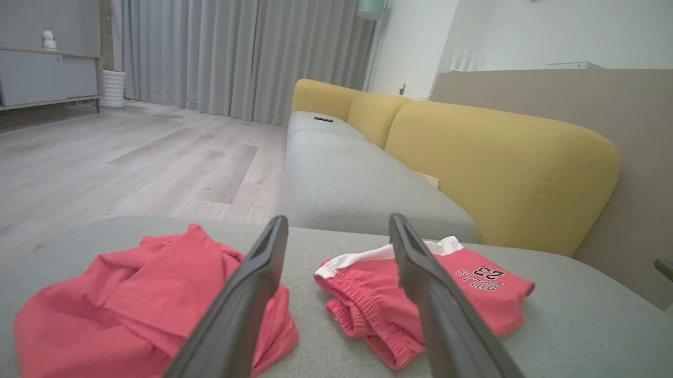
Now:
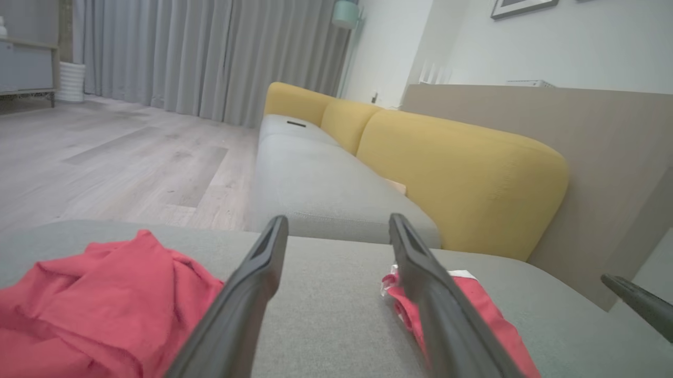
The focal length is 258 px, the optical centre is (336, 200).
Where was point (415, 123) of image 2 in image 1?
[447, 113]
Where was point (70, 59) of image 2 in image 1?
[112, 67]
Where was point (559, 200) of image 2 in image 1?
[609, 191]
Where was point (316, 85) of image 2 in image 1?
[342, 79]
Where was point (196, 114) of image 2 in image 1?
[228, 114]
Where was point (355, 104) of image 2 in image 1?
[382, 97]
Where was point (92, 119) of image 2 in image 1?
[134, 123]
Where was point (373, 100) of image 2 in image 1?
[401, 91]
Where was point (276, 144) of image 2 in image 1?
[305, 140]
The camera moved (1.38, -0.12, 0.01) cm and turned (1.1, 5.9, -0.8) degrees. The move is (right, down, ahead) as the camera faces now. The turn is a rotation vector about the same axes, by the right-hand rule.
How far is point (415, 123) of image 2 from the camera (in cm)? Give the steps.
Same point in image 1: (447, 113)
Lens distortion: small
Corrected for the turn = (447, 113) rotated by (-1.1, -5.9, 0.8) degrees = (417, 123)
Parallax in x = 417 − 415 = 2 px, too small to triangulate
Estimated depth ≈ 121.7 cm
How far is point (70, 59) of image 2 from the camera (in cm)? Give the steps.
Same point in image 1: (112, 67)
Lens distortion: too large to triangulate
Estimated depth ≈ 229.7 cm
